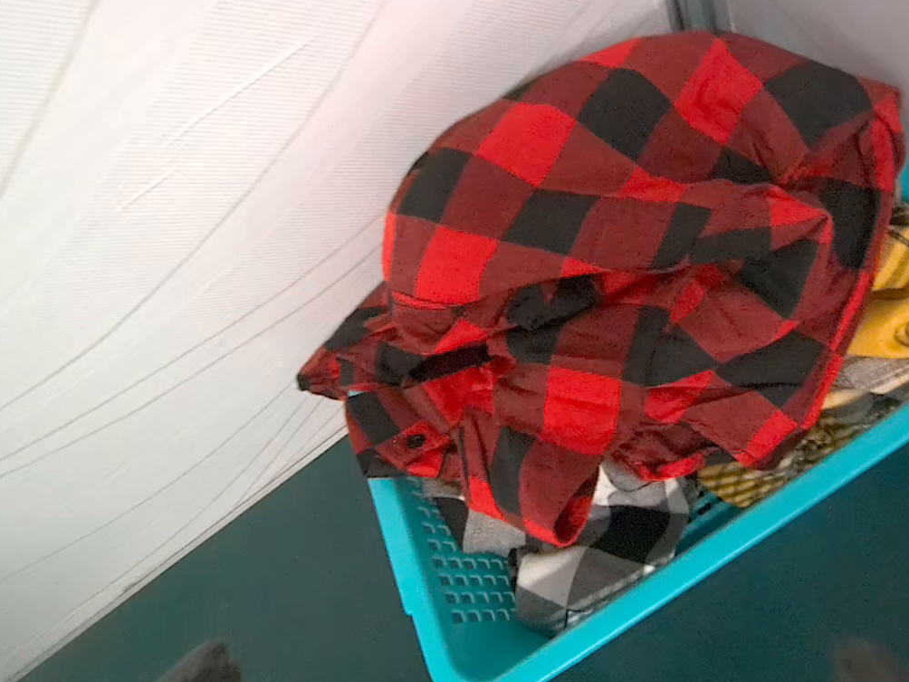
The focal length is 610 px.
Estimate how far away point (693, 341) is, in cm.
30.8
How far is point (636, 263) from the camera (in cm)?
28.8
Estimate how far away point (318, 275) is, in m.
0.464
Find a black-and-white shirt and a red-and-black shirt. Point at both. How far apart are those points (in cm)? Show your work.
Black-and-white shirt: at (578, 569), depth: about 34.6 cm
Red-and-black shirt: at (626, 226), depth: about 29.5 cm
Difference in the image plane: about 17.4 cm
Depth difference = 34.6 - 29.5 = 5.1 cm
Distance = sqrt(difference in the image plane^2 + depth difference^2) = sqrt(17.4^2 + 5.1^2) = 18.1 cm
